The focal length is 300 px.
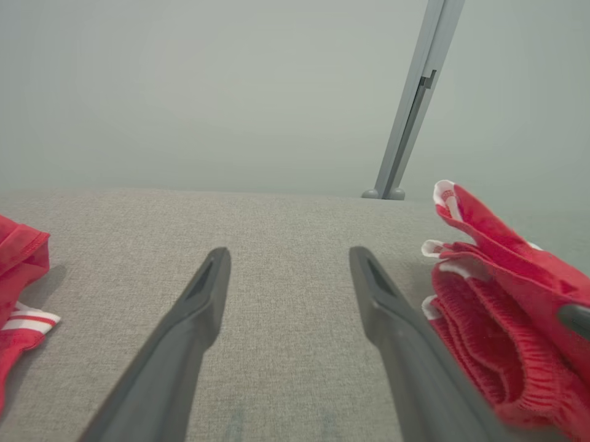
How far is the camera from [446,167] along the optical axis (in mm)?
728

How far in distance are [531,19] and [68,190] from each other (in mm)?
831

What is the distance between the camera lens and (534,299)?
0.458ft

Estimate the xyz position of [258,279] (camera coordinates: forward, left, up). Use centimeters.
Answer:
(24.6, 3.0, -4.8)

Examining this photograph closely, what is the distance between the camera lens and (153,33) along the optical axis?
52.0 centimetres

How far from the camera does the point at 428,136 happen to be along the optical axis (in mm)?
682

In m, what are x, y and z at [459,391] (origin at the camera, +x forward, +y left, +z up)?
(0.056, -0.032, -0.033)

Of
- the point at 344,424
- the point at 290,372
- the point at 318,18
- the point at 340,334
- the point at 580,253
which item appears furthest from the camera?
the point at 318,18

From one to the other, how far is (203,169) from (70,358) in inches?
20.83

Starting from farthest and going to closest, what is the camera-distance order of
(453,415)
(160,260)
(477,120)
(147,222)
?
(477,120) → (147,222) → (160,260) → (453,415)

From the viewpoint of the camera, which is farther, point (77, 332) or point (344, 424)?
point (77, 332)

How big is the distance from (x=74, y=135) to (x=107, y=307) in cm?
54.5

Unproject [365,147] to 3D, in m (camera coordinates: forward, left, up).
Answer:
(0.672, -0.157, 0.163)

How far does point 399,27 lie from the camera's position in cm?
55.0

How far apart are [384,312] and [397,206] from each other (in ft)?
1.142

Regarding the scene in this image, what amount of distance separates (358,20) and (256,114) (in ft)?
0.810

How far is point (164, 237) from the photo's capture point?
0.287 meters

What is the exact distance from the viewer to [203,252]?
0.270 meters

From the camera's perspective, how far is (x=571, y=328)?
125 millimetres

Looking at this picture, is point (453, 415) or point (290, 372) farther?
point (290, 372)

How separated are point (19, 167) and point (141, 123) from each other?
288mm

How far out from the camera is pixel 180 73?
0.559 metres

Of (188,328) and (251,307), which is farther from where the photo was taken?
(251,307)
